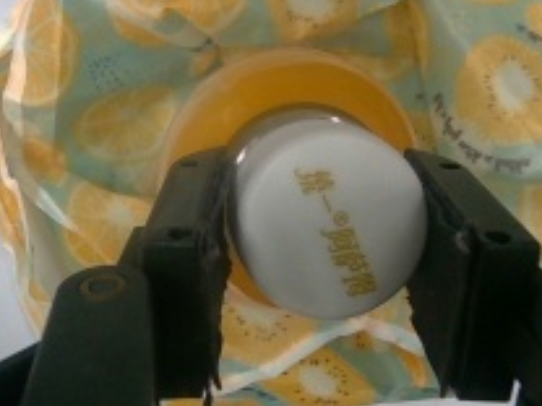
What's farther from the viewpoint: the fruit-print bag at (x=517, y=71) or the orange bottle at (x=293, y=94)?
The fruit-print bag is deeper.
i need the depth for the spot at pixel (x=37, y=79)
Close to 21cm.
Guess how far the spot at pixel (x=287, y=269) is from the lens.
About 9cm.
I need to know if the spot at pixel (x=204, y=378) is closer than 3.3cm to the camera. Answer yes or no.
no
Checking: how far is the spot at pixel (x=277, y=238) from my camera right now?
The spot at pixel (x=277, y=238) sits about 9cm away.
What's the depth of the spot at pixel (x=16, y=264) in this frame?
It's 26cm away.
